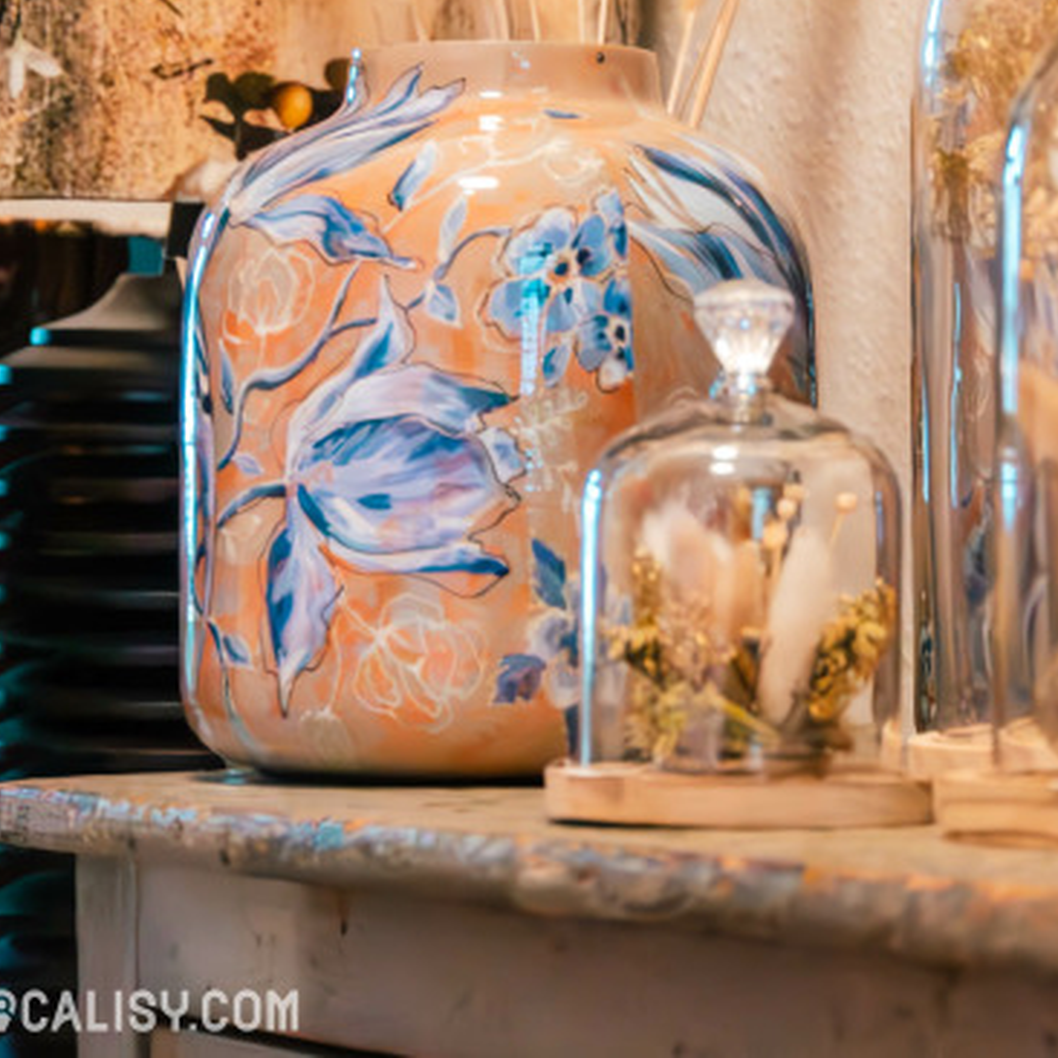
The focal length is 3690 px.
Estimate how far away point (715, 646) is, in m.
0.972
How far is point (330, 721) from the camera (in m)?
1.091
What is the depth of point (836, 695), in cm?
97.5
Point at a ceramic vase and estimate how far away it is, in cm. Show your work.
Location: (437, 397)
Endpoints: (281, 767), (588, 50)
Size in pixels = √((588 − 281)² + (767 − 50)²) = 780 px
Actual size ≈ 23.3 cm
Depth = focal length × actual size / size in pixels = 3690 × 23.3 / 780 = 110.2 cm
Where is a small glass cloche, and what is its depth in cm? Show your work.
Location: (738, 576)
Endpoints: (732, 773), (750, 287)
Size in pixels = √((750 − 732)² + (773 − 287)²) = 486 px
Actual size ≈ 13.0 cm
Depth = focal length × actual size / size in pixels = 3690 × 13.0 / 486 = 98.7 cm
